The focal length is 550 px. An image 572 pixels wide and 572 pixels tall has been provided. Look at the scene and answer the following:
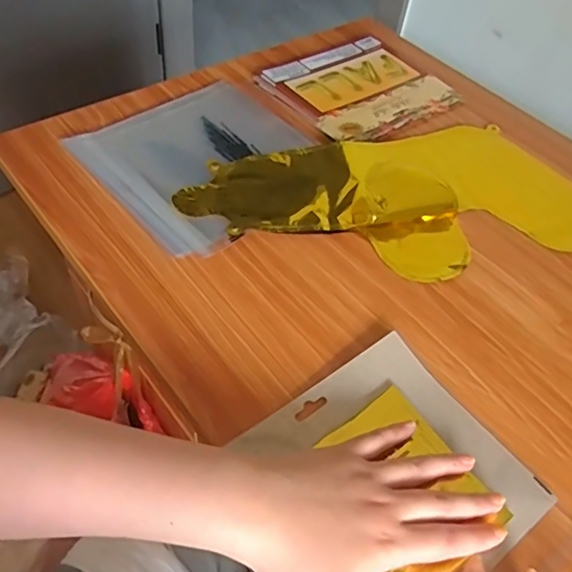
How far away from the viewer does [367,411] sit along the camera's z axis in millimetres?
411

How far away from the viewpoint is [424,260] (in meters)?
0.504

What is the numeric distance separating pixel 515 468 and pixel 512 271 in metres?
0.193

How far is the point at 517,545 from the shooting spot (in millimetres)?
361

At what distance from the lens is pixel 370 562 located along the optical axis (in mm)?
314

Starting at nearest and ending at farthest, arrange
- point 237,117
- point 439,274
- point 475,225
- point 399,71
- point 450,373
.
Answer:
point 450,373, point 439,274, point 475,225, point 237,117, point 399,71

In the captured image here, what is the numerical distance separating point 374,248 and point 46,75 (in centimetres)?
127.9

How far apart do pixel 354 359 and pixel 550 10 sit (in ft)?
2.476

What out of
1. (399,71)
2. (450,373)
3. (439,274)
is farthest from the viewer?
(399,71)

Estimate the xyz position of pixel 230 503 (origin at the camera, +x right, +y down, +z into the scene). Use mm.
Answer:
(-31, 122, 311)

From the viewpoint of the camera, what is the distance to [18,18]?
1.354m

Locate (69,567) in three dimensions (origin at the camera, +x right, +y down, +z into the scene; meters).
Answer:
(-0.204, 0.266, 0.522)

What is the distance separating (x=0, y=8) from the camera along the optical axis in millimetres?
1325

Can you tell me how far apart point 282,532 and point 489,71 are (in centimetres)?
89.1

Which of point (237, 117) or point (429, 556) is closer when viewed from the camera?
point (429, 556)

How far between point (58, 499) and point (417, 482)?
21.5 cm

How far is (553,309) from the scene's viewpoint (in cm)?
49.1

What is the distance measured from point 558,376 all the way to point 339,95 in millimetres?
395

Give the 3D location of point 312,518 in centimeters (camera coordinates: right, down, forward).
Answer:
(1.5, 13.3, 31.5)

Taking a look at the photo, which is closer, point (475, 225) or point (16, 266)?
point (475, 225)

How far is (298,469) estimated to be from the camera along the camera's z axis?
0.334m

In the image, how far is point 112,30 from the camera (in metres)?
1.488

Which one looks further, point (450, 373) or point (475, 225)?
point (475, 225)
